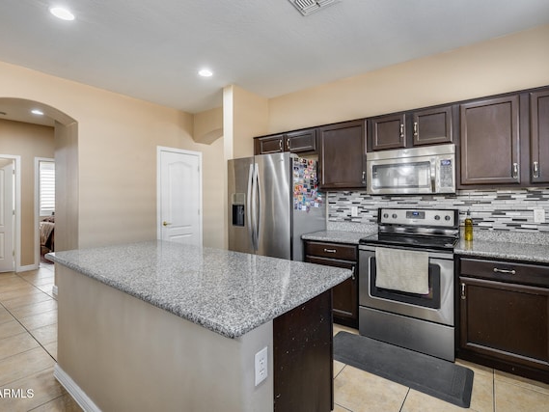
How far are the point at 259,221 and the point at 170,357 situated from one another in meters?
2.08

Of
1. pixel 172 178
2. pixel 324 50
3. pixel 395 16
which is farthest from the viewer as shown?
pixel 172 178

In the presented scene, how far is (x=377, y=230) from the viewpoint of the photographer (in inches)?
125

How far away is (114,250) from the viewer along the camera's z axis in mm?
2183

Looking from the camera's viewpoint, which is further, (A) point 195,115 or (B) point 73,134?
(A) point 195,115

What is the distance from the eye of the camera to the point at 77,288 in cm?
187

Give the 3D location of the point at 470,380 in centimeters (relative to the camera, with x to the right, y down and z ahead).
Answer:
(138, 123, 207)

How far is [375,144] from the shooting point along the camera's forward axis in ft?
9.58

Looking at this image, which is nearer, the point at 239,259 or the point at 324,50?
the point at 239,259

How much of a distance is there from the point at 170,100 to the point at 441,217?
367 centimetres

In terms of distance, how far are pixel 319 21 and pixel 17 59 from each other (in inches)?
114

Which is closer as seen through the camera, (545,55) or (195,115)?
(545,55)

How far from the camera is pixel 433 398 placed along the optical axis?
1909 millimetres

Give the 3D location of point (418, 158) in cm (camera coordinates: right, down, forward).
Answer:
(132, -43, 269)

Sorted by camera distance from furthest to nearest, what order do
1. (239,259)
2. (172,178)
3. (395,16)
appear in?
1. (172,178)
2. (395,16)
3. (239,259)

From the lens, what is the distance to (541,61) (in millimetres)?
2405

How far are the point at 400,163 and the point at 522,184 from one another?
0.91 meters

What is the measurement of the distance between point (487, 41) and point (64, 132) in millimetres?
4797

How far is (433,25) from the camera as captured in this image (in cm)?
236

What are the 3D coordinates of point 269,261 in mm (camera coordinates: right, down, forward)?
(-29, 340, 1777)

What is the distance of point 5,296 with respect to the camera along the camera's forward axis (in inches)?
155

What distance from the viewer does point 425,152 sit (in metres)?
2.65

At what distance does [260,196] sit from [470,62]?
2.34m
